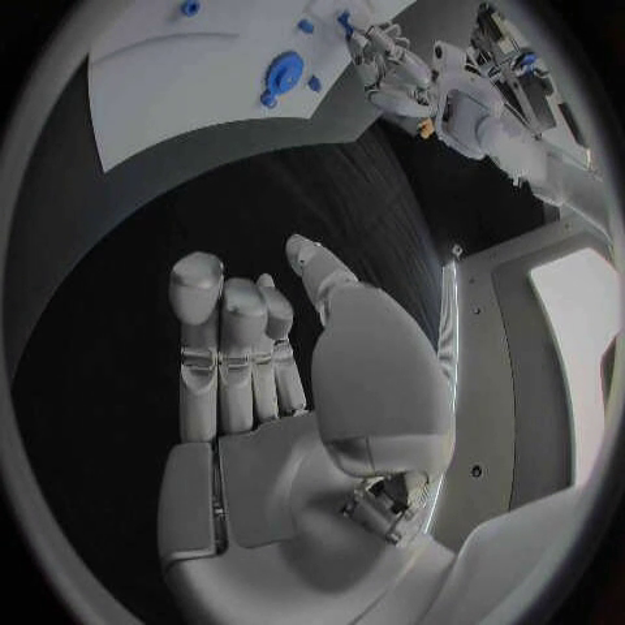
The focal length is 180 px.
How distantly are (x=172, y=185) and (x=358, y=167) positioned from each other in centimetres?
140.6

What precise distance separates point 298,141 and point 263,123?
169mm

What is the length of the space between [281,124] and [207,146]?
0.162 metres

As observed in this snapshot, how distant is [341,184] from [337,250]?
1.427 feet

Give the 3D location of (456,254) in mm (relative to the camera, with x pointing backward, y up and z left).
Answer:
(-2195, 750, -2441)

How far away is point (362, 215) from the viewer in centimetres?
109.9

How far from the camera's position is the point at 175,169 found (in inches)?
7.27

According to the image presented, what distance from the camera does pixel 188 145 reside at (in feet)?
0.554

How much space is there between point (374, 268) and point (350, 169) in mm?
635

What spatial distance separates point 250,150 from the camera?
288mm

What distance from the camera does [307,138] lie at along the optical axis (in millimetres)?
390

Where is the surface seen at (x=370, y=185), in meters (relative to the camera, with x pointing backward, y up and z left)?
(-1.253, 0.836, -0.523)

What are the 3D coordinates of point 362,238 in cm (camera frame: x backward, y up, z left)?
(-105.3, 37.4, -35.5)

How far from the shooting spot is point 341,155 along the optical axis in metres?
1.086

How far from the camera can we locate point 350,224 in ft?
3.295

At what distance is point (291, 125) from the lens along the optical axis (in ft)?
0.975

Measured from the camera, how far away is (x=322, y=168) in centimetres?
93.7

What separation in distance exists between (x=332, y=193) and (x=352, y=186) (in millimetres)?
250
